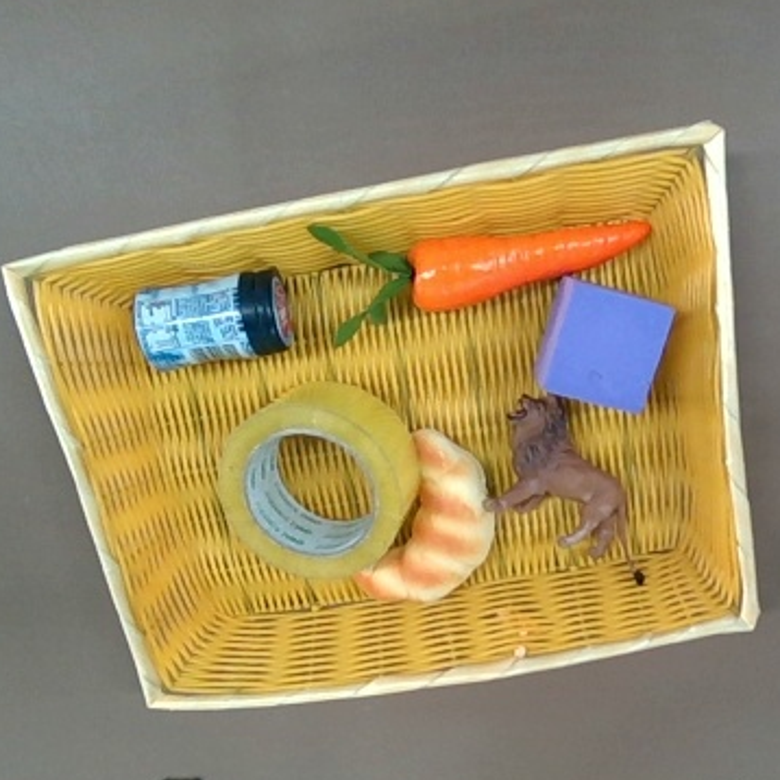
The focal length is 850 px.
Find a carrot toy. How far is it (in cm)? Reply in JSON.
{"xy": [447, 271], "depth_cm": 47.6}
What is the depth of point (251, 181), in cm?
49.9
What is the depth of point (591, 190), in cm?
46.5
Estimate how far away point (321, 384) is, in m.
0.514
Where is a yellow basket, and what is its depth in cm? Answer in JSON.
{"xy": [229, 630], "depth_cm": 57.1}
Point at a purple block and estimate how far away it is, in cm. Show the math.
Position in the image: (606, 336)
Opposite edges: (547, 330), (658, 363)
Apparent span = √((658 - 547)² + (363 - 330)²) = 116 px
Physical span ≈ 6.4 cm
Depth = focal length × physical span / apparent span = 850 × 6.4 / 116 = 46.9 cm
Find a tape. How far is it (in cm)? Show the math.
Position in the image: (306, 543)
Opposite edges: (274, 563), (361, 390)
Apparent span = √((361 - 274)² + (563 - 390)²) = 194 px
Physical span ≈ 11.8 cm
Depth = focal length × physical span / apparent span = 850 × 11.8 / 194 = 51.7 cm
